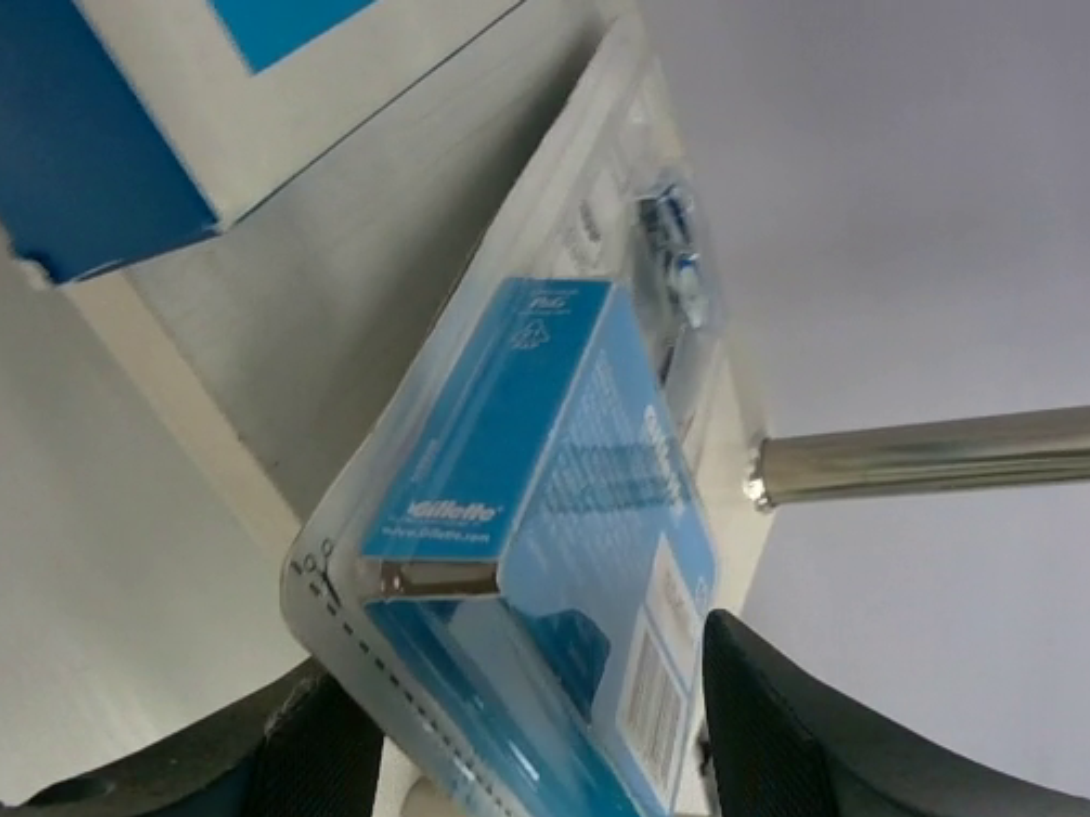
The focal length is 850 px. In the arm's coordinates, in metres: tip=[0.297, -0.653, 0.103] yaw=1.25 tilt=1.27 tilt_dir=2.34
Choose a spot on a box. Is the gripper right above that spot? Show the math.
Box: pixel (118, 128)
Where the gripper would land: (227, 631)
Offset right in the image ~ -0.083 m
Offset up in the image ~ 0.048 m
Image right, in the arm's axes = (cos(yaw), sin(yaw)) = (cos(1.25), sin(1.25)) = (0.315, 0.949)
Image up, in the arm's axes = (-sin(yaw), cos(yaw)) = (-0.949, 0.315)
Move = offset right * image right + offset up * image up = -0.083 * (0.315, 0.949) + 0.048 * (-0.949, 0.315) = (-0.072, -0.064) m
Goal = tip + move = (0.297, -0.653) + (-0.072, -0.064) = (0.225, -0.717) m
Length of the move = sqrt((-0.072)**2 + (-0.064)**2) = 0.096 m
Lined up (within 0.02 m)? 0.096 >= 0.02, so no
